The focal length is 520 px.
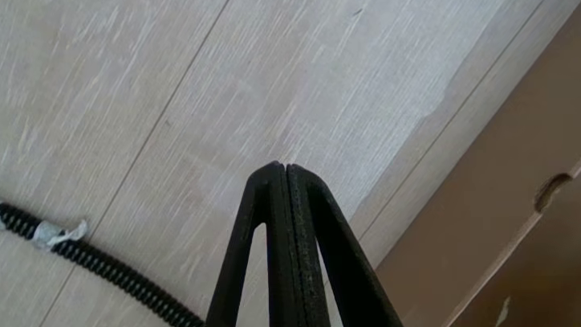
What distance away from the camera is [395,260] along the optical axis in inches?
17.74

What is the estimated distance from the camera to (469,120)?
45.1 cm

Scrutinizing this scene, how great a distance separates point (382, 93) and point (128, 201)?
234 millimetres

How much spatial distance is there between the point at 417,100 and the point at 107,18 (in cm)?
25.8

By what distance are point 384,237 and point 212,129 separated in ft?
0.590

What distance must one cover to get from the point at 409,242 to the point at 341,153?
0.315 feet

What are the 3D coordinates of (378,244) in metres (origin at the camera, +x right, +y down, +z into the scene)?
(0.077, 0.073, 0.469)

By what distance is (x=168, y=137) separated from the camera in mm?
432

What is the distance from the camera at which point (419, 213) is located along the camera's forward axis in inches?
18.25

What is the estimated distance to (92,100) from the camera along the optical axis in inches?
16.60

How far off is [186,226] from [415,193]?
0.664 feet

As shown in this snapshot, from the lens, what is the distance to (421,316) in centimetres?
36.4

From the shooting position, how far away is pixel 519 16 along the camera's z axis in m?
0.431

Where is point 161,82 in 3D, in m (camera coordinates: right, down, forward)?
(-0.106, -0.066, 0.420)

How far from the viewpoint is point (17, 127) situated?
1.391 feet

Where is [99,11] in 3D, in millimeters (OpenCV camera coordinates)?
(-151, -119, 404)

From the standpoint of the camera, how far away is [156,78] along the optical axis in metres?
0.419

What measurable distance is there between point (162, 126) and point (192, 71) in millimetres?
52
